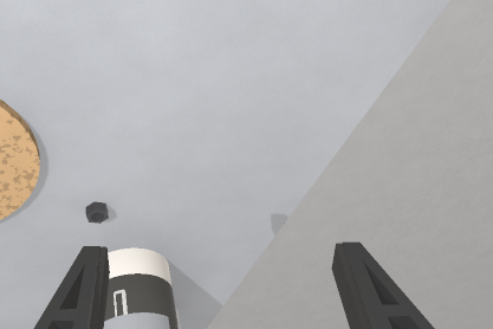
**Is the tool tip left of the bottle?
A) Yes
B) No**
B

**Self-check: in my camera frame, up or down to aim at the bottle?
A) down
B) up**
A

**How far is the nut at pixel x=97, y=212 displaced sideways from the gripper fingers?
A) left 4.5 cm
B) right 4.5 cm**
A

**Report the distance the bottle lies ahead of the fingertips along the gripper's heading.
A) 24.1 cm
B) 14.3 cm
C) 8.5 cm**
C

